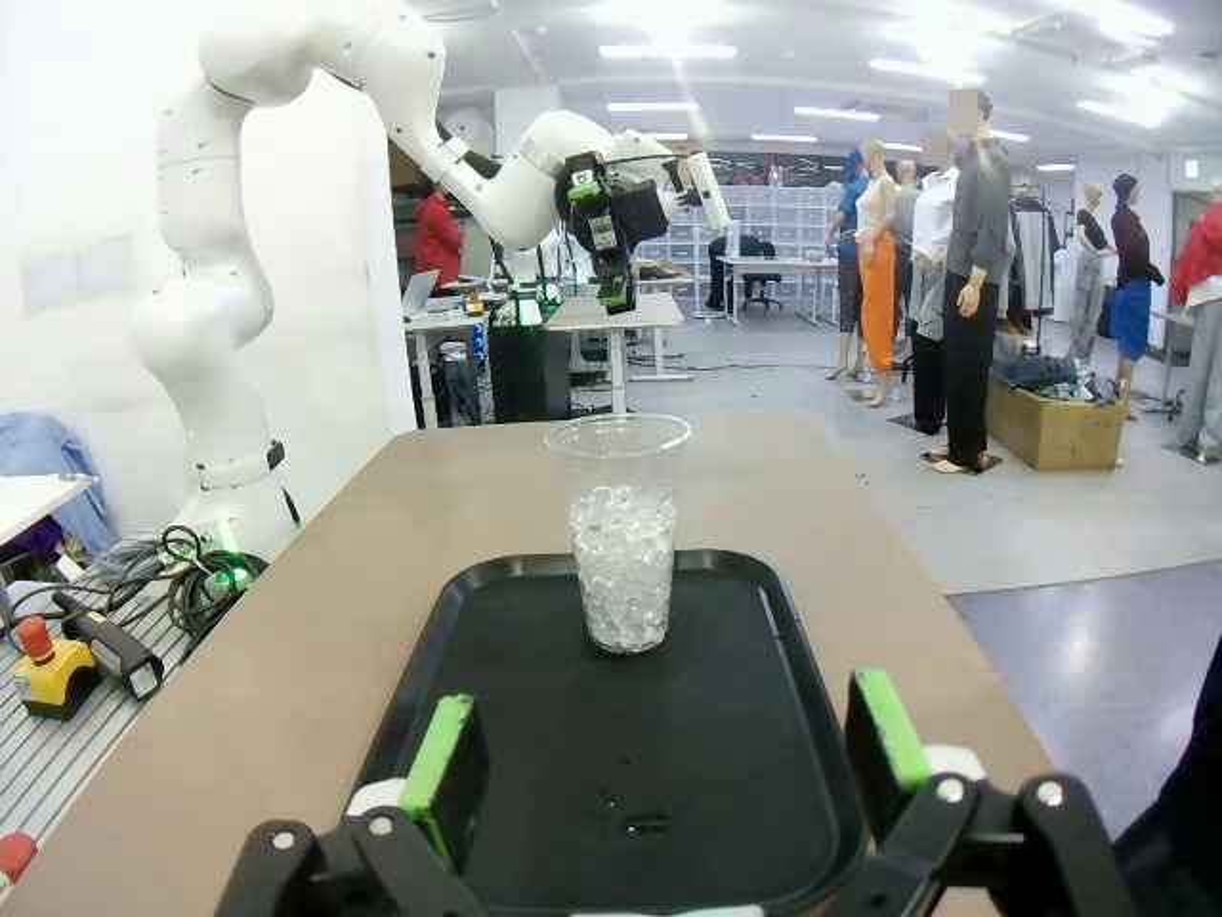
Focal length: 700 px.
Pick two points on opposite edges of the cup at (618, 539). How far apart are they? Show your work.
Actual size: about 15.2 cm
Edges: (618, 415), (618, 652)
Size in the image = 652 - 415 = 237 px
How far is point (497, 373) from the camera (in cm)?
304.8
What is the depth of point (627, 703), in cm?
39.3
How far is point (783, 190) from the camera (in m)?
5.377
